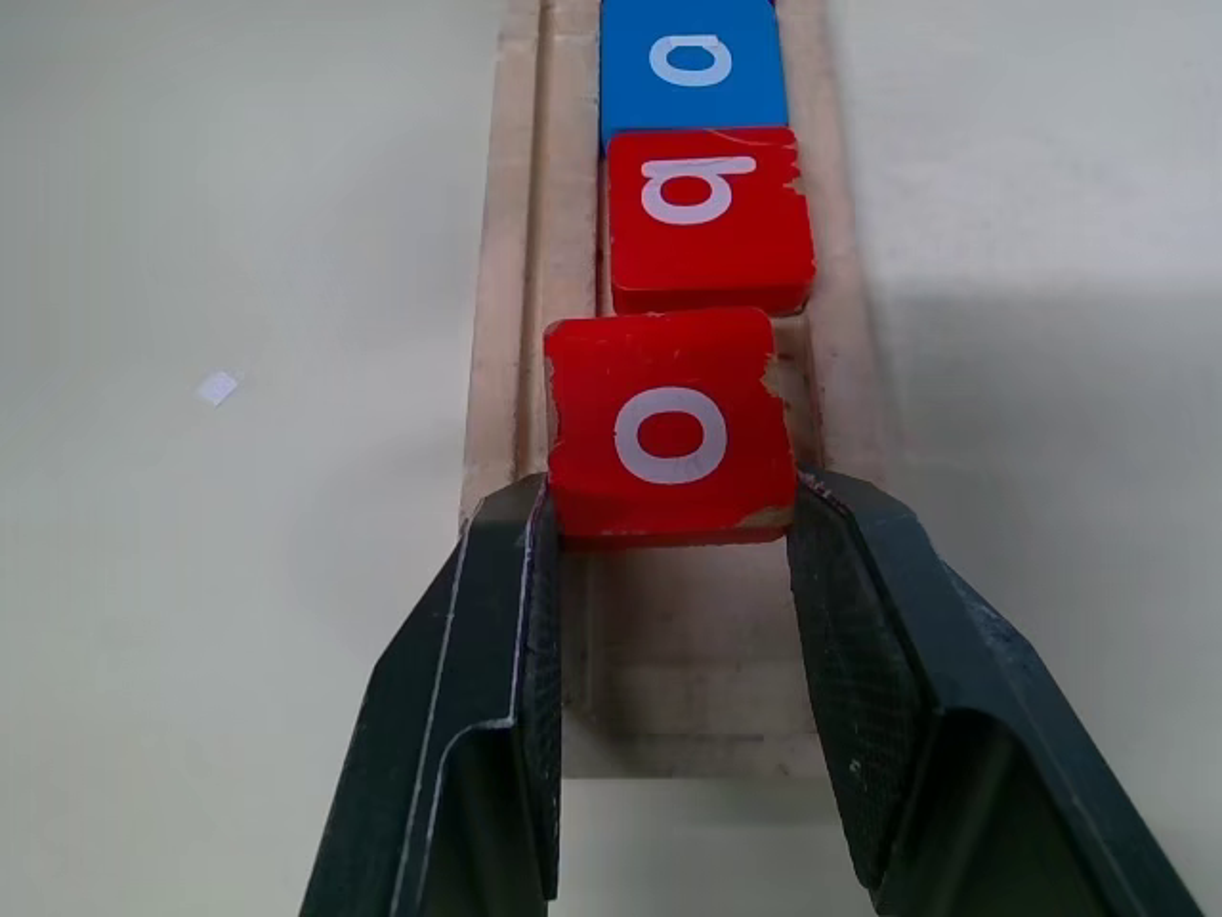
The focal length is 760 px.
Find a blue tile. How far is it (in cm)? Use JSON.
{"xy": [663, 85], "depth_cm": 12.9}
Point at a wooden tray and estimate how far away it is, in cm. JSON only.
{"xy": [684, 682], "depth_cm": 9.5}
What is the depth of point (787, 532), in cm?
9.4
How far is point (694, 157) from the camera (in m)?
0.12
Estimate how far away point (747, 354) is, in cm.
9.8
